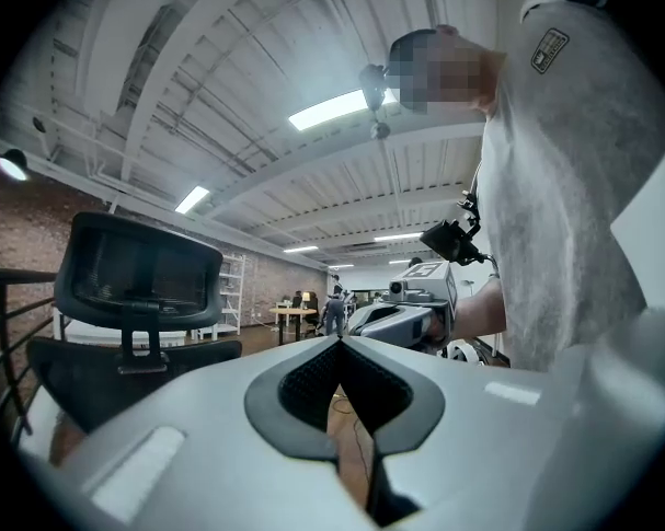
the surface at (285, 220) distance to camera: 4.13 m.
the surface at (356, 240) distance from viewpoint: 4.74 m.
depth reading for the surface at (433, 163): 2.07 m.
